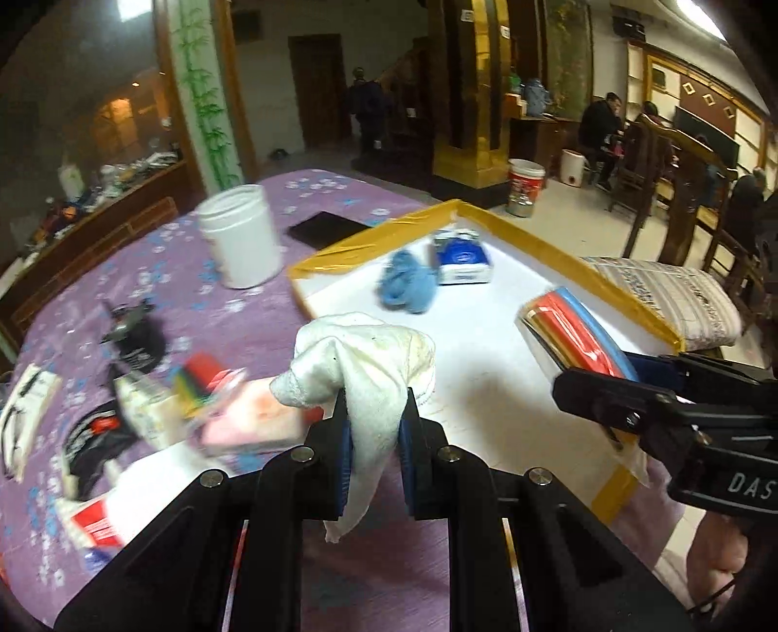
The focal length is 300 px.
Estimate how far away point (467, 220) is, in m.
0.322
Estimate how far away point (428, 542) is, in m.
0.132
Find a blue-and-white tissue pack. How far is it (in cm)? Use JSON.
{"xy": [462, 258], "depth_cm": 26.5}
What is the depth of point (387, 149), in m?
2.705
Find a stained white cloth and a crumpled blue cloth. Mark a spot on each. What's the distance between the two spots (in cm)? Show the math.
Stained white cloth: pixel (370, 355), depth ~ 11.3 cm
Crumpled blue cloth: pixel (406, 285), depth ~ 24.3 cm
Offset in the image plane ~ 5.0 cm
Depth offset = 24.3 - 11.3 = 13.0 cm
Distance = sqrt(offset in the image plane**2 + depth offset**2) = sqrt(5.0**2 + 13.0**2) = 13.9 cm
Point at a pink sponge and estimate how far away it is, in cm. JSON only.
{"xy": [253, 423], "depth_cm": 17.1}
